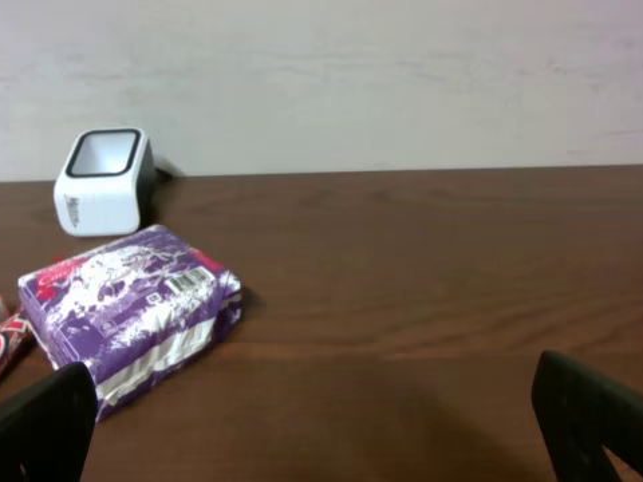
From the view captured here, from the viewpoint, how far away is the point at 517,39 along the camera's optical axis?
534 millimetres

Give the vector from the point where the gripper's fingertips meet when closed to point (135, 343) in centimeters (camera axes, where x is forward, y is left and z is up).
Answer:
(17.0, 11.2, -2.9)

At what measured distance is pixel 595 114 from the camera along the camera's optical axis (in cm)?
58.6

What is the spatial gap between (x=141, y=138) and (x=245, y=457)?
1.251ft

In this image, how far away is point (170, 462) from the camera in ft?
0.820

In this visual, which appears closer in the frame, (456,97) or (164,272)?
(164,272)

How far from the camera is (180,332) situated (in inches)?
11.36

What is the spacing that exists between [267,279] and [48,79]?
0.402 meters

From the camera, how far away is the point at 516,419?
27.3 centimetres

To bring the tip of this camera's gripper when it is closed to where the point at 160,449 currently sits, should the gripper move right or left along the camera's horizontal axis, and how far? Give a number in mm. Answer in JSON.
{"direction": "left", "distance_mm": 94}

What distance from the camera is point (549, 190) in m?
0.552

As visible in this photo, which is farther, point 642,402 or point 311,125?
point 311,125

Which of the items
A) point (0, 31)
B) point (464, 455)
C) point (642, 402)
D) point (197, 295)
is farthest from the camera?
point (0, 31)

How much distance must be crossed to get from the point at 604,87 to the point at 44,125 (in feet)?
2.413

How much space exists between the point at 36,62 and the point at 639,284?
697 millimetres

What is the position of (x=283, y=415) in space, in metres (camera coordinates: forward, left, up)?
(0.277, 0.025, -0.112)

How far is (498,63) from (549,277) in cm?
29.6

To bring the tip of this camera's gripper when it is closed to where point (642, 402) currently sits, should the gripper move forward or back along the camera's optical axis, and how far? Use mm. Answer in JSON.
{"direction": "back", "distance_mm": 23}

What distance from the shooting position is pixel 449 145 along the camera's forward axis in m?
0.599

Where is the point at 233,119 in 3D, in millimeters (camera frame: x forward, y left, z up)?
(569, 116, 160)

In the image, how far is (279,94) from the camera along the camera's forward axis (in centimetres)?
55.4

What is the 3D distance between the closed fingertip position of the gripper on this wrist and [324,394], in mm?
208

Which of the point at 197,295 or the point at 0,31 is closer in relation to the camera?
the point at 197,295

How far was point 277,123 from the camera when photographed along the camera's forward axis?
1.882ft

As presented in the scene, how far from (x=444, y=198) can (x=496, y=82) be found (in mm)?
170

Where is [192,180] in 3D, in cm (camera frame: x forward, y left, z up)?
(59.9, 18.1, 8.5)

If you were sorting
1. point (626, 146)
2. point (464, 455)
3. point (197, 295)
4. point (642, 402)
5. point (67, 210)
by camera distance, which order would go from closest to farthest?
point (642, 402) < point (464, 455) < point (197, 295) < point (67, 210) < point (626, 146)
